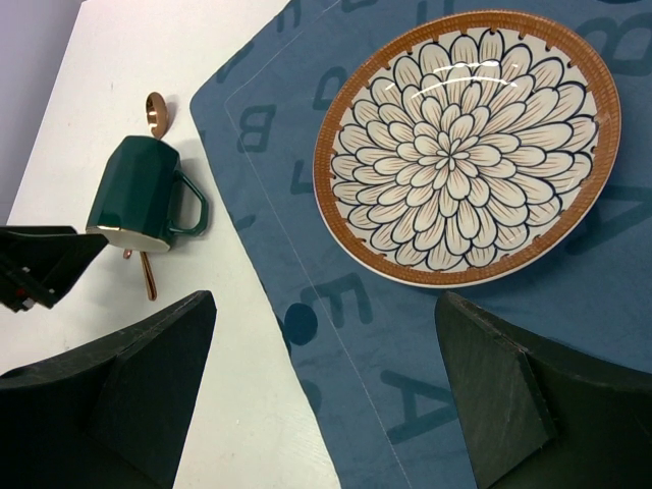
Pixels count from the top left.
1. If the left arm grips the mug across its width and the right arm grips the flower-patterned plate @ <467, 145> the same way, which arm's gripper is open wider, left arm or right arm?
right arm
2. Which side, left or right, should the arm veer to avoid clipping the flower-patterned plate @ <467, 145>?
left
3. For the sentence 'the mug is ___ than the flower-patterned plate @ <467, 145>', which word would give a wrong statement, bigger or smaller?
bigger
